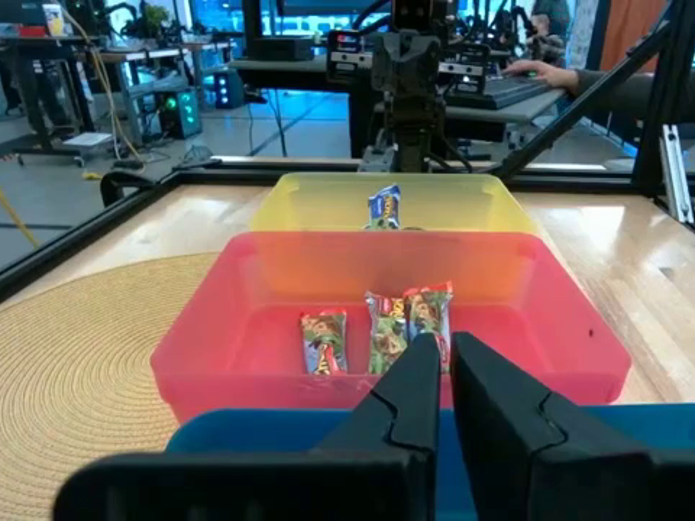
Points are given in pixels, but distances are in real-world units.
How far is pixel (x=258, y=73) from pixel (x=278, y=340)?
It's about 1034 millimeters.

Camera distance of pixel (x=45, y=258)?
The depth is 525 millimeters.

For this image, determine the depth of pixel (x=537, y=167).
The camera is 771 millimeters from pixel (x=537, y=167).

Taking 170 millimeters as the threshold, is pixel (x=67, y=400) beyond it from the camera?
yes

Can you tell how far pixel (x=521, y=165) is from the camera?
That's 724 millimeters.

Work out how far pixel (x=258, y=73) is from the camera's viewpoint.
Depth: 1247 millimeters.

